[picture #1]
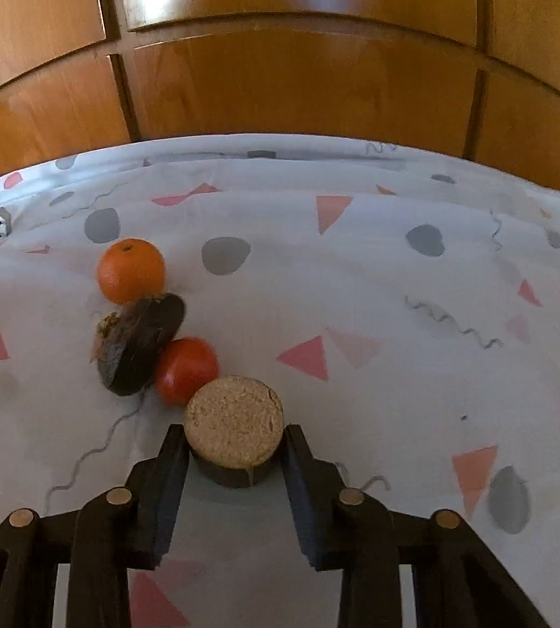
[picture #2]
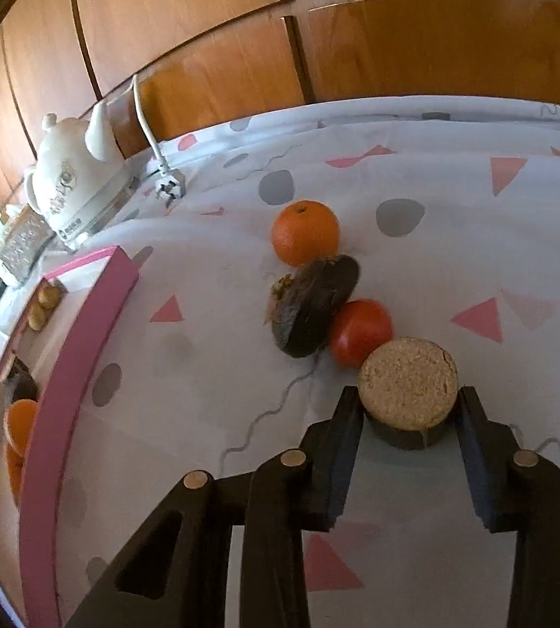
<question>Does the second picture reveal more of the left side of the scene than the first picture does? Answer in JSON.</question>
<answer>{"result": "yes"}</answer>
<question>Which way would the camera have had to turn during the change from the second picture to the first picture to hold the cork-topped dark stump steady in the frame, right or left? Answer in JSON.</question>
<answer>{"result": "left"}</answer>
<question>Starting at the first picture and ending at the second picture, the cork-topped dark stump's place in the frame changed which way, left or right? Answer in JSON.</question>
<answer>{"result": "right"}</answer>
